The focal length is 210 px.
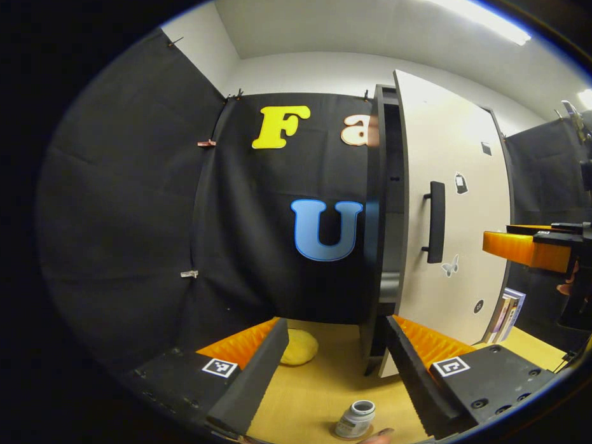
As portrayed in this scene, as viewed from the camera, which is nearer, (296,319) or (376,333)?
(376,333)

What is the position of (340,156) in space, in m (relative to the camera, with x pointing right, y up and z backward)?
(0.196, 0.345, -0.882)

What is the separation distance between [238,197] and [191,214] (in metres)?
0.26

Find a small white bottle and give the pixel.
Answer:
(357, 420)

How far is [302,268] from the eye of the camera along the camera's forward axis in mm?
893

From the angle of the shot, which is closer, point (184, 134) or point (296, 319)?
point (184, 134)

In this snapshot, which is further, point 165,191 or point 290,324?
point 290,324

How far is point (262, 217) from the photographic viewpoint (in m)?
0.93

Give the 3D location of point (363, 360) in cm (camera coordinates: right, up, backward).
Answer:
(19.8, -53.7, -50.9)

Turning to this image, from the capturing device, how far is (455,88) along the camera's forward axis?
0.93m

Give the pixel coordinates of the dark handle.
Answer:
(436,221)

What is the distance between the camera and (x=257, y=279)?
0.94 metres

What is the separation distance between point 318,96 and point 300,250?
0.94m

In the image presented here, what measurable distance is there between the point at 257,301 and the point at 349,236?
1.908ft

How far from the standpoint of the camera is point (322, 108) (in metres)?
0.92

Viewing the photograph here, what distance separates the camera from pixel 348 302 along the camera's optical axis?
2.783ft

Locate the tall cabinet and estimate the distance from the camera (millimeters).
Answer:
(383, 202), 392 millimeters

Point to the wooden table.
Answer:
(323, 390)

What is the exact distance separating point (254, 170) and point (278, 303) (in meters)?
0.73

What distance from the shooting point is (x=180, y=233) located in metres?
0.84

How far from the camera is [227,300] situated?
95.3cm
